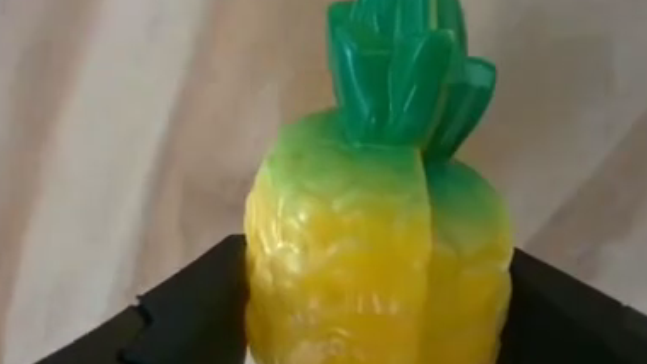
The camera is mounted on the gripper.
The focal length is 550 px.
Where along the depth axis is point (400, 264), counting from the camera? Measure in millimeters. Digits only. 75
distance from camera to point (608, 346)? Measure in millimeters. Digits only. 65
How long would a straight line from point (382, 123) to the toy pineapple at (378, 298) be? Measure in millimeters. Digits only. 25
